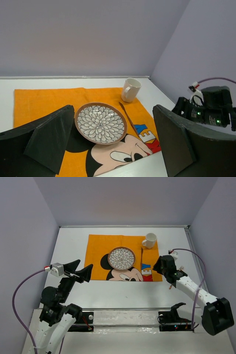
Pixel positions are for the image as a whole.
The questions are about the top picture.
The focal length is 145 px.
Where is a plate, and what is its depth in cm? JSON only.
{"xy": [100, 123], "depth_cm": 57.6}
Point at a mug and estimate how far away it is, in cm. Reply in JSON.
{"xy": [130, 89], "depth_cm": 69.8}
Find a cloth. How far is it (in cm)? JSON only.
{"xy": [110, 147], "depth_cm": 50.8}
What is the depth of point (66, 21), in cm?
61.7
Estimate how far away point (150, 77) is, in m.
1.15
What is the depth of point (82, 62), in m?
0.78
